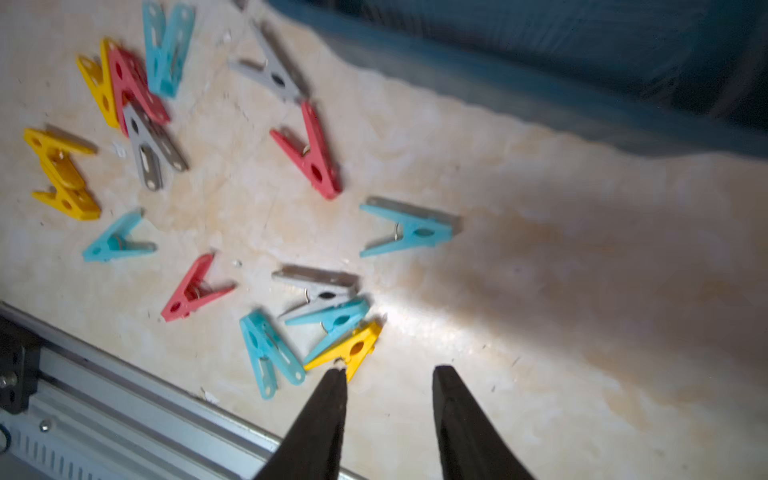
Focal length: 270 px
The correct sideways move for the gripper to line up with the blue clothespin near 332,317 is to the left.
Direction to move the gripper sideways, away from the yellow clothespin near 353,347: right.
